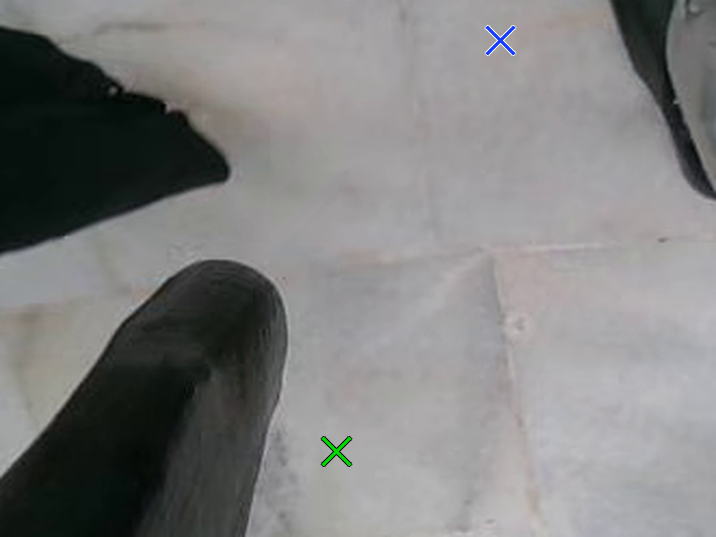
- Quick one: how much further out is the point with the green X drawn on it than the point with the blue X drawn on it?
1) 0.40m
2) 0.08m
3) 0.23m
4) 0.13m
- 4
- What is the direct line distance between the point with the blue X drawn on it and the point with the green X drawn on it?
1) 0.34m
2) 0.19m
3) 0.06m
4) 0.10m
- 1
